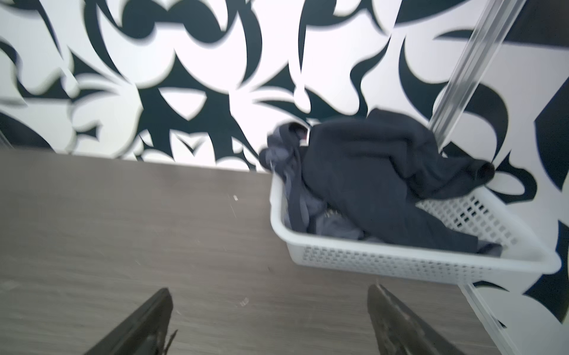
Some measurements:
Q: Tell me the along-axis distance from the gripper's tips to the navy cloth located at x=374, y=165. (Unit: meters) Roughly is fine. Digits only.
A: 0.24
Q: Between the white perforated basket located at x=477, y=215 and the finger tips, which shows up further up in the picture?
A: the white perforated basket located at x=477, y=215
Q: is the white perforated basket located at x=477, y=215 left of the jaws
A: nope
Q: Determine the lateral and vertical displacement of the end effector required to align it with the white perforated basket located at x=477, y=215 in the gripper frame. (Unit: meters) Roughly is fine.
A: right 0.34 and down 0.11
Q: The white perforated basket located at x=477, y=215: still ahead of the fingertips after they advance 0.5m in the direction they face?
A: nope
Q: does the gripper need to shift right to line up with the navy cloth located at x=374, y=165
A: yep
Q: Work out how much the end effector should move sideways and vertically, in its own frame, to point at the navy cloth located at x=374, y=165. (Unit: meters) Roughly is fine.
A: right 0.17 and down 0.04
